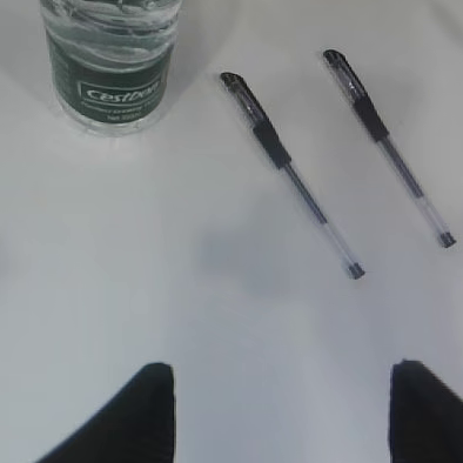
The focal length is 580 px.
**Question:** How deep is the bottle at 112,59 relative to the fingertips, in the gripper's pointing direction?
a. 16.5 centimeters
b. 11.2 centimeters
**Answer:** a

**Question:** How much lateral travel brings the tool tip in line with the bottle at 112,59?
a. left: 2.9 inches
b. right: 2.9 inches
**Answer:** a

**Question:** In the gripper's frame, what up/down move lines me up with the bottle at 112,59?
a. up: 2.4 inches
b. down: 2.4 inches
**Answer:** a

